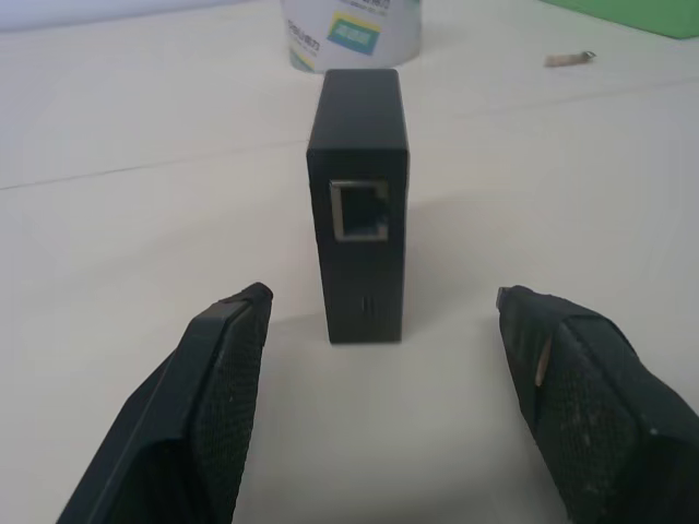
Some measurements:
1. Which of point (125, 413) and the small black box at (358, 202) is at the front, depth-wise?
point (125, 413)
